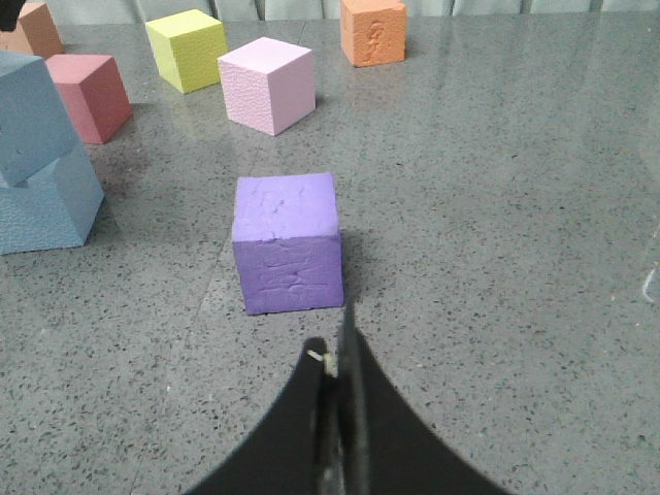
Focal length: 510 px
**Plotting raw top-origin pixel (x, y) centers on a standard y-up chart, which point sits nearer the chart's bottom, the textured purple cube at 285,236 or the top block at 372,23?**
The top block.

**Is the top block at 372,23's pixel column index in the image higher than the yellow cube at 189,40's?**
Yes.

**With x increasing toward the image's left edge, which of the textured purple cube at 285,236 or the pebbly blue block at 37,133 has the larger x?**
The pebbly blue block.

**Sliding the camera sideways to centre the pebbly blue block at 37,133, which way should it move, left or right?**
Left.

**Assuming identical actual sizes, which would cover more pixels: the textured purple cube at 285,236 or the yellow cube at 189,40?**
The textured purple cube.

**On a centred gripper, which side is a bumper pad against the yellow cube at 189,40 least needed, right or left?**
Right.

